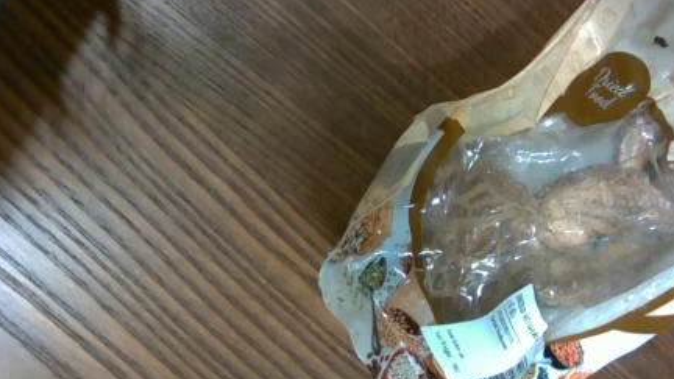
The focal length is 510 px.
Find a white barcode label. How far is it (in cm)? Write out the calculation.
Position in the image: (487, 347)
Edge pixels: (444, 369), (545, 328)
Size in the image = sqrt((545 - 444)^2 + (369 - 328)^2) = 109 px
Real size: about 3.8 cm
Distance from the camera = focal length * real size / size in the image = 510 * 3.8 / 109 = 17.8 cm
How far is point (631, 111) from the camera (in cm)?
15.1
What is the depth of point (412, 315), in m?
0.17
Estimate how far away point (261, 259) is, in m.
0.19
